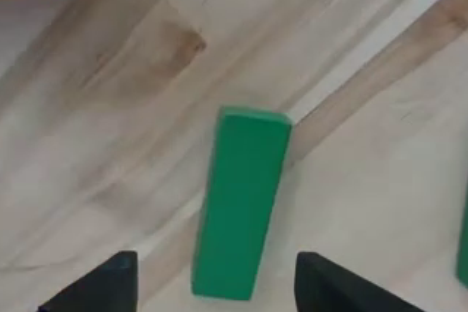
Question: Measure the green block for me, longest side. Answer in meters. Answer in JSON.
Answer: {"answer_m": 0.079}

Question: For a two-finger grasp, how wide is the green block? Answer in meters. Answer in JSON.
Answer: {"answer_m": 0.027}

